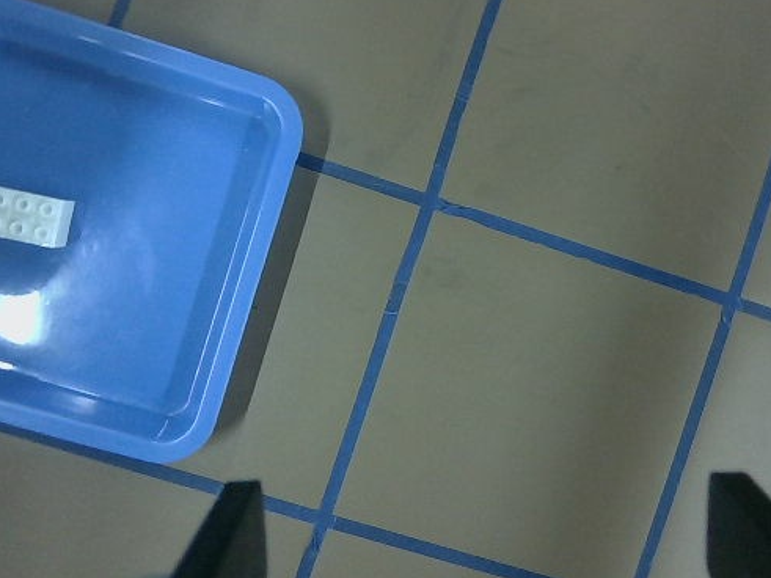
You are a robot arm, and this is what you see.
**What lateral correction lines the TCP up with the blue tray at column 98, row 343 in cm?**
24.2 cm left.

